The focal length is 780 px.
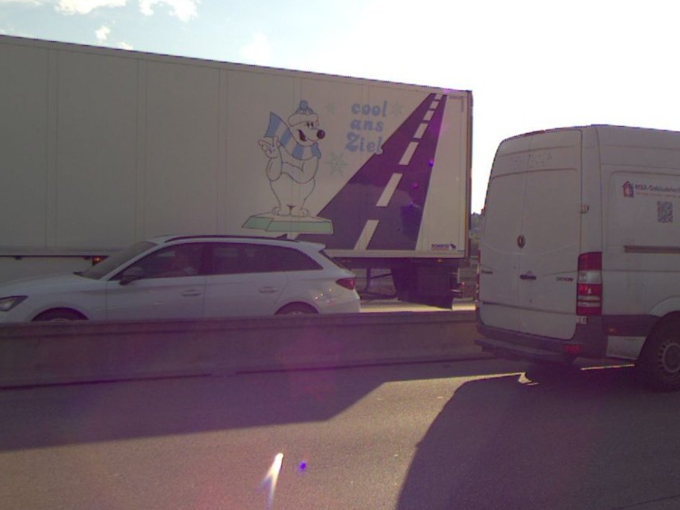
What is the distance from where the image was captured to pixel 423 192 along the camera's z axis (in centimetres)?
1349

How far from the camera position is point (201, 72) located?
1186 centimetres

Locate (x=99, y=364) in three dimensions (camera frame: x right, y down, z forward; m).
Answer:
(-2.34, 1.02, 7.79)

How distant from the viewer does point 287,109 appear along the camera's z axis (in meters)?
12.4

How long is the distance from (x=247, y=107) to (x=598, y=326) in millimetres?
6870

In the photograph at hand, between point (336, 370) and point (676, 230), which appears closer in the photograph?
point (676, 230)

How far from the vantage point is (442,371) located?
27.1ft

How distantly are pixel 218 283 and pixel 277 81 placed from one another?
430cm

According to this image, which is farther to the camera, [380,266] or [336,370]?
[380,266]

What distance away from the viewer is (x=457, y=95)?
13666 mm

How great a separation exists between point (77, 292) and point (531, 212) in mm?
5381

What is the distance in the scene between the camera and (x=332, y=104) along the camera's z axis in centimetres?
1276

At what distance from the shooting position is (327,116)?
12715 millimetres

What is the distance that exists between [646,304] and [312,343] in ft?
11.7

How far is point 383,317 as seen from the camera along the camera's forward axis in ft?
29.7

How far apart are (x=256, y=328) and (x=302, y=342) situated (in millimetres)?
554

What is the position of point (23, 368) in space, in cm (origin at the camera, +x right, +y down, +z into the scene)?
(-294, 101, 749)

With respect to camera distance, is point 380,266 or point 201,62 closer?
point 380,266

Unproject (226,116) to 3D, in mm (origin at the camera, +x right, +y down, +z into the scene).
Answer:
(-1725, -2048, 12030)

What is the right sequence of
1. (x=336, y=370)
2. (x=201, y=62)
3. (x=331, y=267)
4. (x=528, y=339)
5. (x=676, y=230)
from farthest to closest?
(x=201, y=62) > (x=331, y=267) > (x=336, y=370) > (x=676, y=230) > (x=528, y=339)

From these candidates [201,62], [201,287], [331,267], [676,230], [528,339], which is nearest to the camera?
[528,339]

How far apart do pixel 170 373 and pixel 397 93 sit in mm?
7023

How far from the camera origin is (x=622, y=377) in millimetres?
7494
